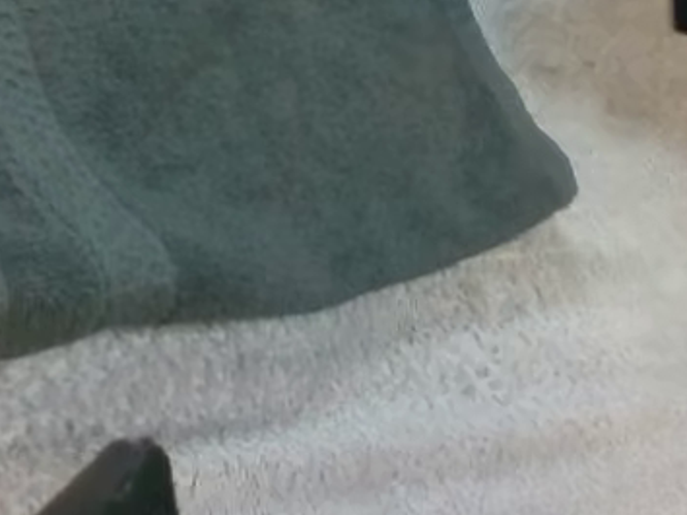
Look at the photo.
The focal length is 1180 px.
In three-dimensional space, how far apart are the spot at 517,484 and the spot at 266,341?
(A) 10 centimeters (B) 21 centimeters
A
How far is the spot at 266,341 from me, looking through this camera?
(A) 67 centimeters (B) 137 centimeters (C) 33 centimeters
C
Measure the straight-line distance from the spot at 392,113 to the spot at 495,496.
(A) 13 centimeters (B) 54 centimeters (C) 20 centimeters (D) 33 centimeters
A
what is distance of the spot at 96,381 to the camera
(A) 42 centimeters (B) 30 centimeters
B
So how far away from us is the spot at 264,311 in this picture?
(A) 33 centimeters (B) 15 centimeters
A
